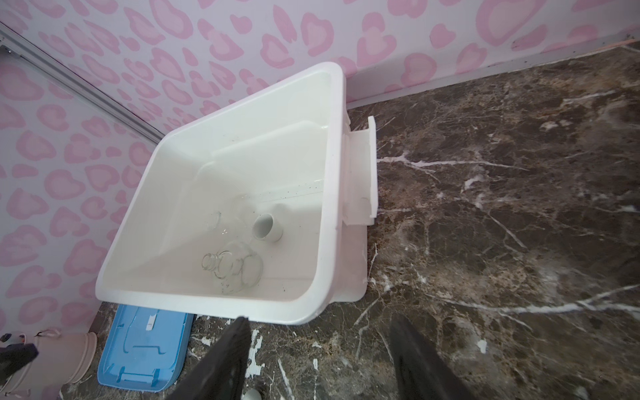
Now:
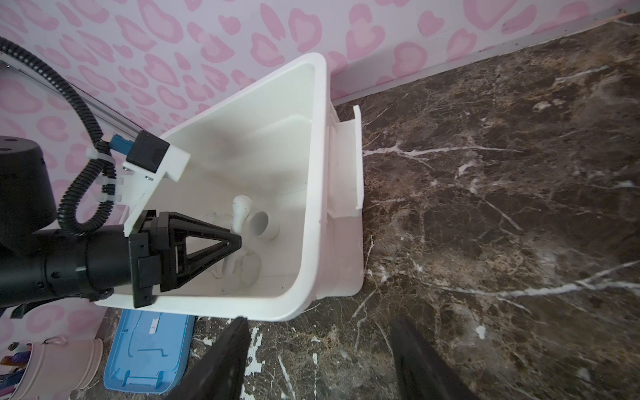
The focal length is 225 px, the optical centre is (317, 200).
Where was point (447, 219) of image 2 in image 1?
[452, 232]
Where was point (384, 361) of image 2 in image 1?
[385, 370]
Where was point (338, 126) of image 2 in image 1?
[351, 134]
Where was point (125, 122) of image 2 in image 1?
[127, 114]
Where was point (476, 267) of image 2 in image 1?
[479, 282]
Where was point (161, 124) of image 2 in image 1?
[164, 118]
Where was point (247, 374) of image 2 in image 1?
[246, 376]
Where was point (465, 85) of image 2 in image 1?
[473, 100]
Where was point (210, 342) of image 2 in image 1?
[208, 342]
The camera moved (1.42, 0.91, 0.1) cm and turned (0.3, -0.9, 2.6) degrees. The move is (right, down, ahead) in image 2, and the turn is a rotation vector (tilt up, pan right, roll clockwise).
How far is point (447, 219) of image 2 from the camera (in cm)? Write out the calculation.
In image 1: (452, 232)
Lens distortion: small
Corrected for the turn = (452, 232) rotated by (-0.3, 0.9, -2.6) degrees = (458, 227)
Disparity in x = 458 - 447 = 11 px
Pixels from centre = 458 - 317 = 141 px
Depth = (focal length * move right - pixels from centre * move ahead) / disparity = (225 * 1.42 - 141 * 0.1) / 11 = (319.5 - 14.1) / 11 = 305.4 / 11 = 27.8 cm
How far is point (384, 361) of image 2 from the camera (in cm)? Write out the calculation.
In image 1: (385, 370)
Lens distortion: small, but non-square pixels can throw off triangulation
Depth by eye: about 24.8 cm
